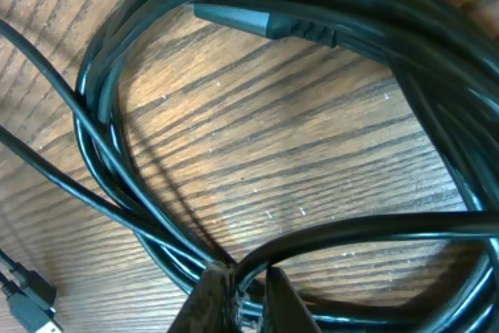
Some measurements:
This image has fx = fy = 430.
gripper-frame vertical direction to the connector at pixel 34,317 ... Down.
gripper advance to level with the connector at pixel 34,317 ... 11.6 centimetres.
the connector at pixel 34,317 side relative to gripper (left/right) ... Left.
